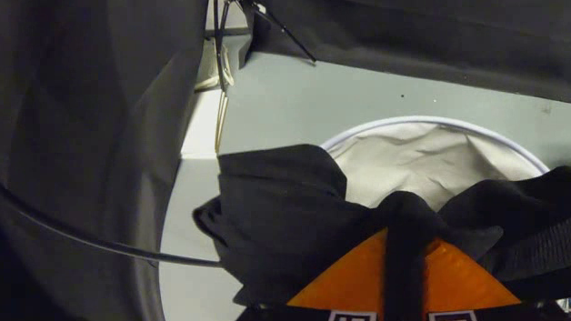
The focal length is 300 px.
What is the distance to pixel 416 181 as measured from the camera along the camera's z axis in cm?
46.7

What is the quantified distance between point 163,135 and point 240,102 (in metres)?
0.301

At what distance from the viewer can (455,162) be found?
0.388 metres

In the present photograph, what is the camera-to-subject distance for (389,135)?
350mm

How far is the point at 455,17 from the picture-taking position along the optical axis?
0.623 metres

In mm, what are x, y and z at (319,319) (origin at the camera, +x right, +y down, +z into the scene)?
(4, 58, 83)

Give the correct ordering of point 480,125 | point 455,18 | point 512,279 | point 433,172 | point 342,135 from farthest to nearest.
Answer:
point 480,125 > point 455,18 > point 433,172 > point 342,135 > point 512,279

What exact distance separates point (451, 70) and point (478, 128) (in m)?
0.672

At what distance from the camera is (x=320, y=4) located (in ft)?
2.530

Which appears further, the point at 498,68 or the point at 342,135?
the point at 498,68

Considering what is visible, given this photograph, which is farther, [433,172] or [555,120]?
[555,120]

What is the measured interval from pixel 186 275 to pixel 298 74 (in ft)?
2.707

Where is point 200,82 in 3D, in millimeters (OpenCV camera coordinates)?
(-316, -283, 983)

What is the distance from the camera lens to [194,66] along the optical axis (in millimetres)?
858

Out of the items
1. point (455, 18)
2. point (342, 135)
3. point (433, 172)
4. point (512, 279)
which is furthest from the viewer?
point (455, 18)

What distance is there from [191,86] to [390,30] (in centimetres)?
66.1

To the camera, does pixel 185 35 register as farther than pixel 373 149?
Yes

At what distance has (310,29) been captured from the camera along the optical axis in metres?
0.884

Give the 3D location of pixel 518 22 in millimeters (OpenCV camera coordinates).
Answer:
(623, -429, 530)

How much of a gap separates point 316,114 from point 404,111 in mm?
277

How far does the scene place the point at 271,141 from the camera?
2.927 feet

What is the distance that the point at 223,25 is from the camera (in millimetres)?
835

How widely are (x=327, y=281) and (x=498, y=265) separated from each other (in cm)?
10.3
